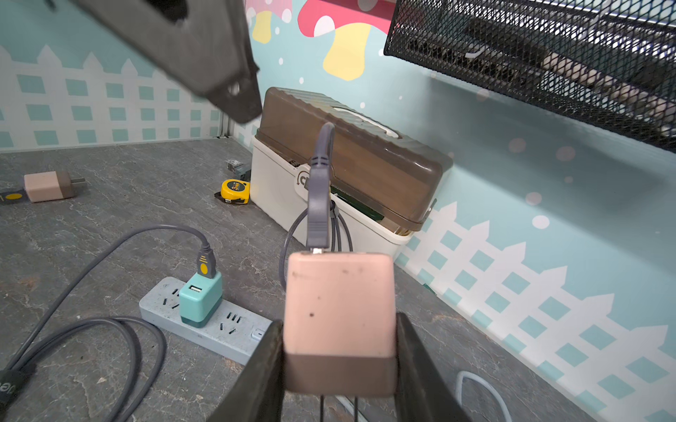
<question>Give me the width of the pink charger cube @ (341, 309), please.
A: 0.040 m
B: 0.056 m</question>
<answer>A: 0.040 m</answer>
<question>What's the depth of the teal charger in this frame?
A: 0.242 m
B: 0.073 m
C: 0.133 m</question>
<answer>A: 0.242 m</answer>
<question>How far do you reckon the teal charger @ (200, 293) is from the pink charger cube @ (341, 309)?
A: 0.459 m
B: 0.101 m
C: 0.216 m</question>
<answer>C: 0.216 m</answer>
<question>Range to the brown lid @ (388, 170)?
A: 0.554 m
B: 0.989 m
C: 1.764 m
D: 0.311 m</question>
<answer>D: 0.311 m</answer>
